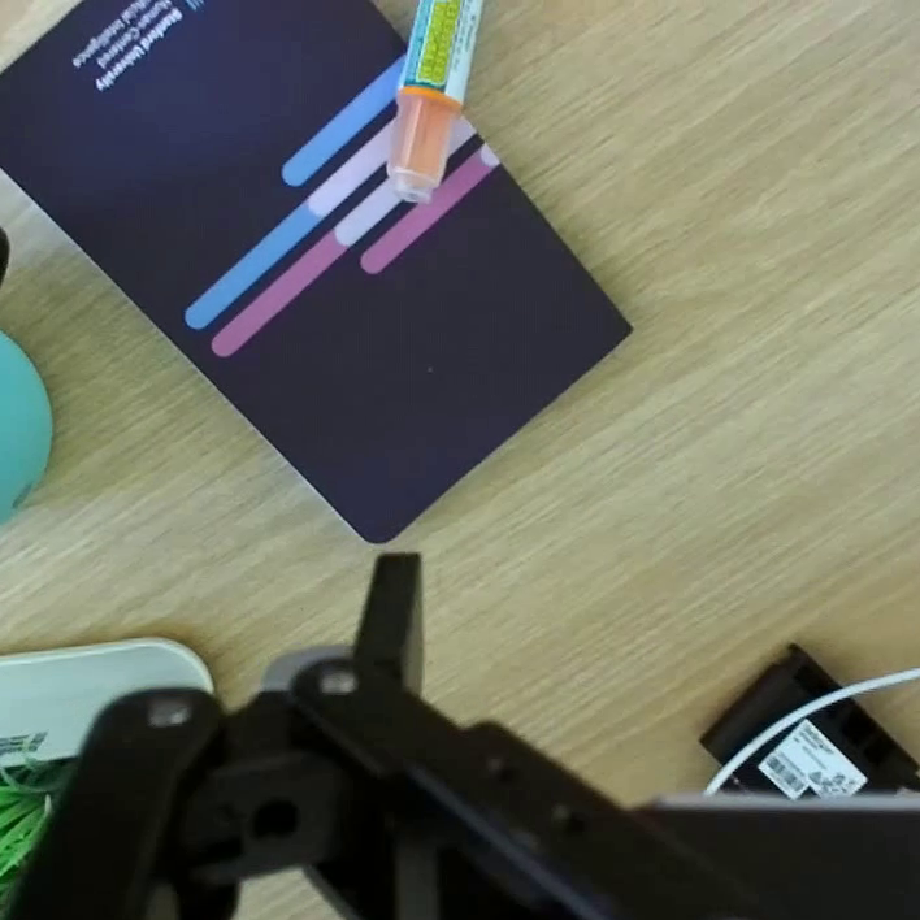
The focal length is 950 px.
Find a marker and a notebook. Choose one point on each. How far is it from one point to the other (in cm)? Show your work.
Marker: pixel (425, 138), depth ≈ 32.7 cm
Notebook: pixel (390, 322), depth ≈ 35.0 cm
Offset across the image ≈ 6.2 cm
Depth offset = 35.0 − 32.7 = 2.3 cm
Total distance = √(offset across the image² + depth offset²) = √(6.2² + 2.3²) = 6.6 cm
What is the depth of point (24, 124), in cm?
31.7
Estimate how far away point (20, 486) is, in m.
0.32
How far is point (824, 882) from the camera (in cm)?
8.6
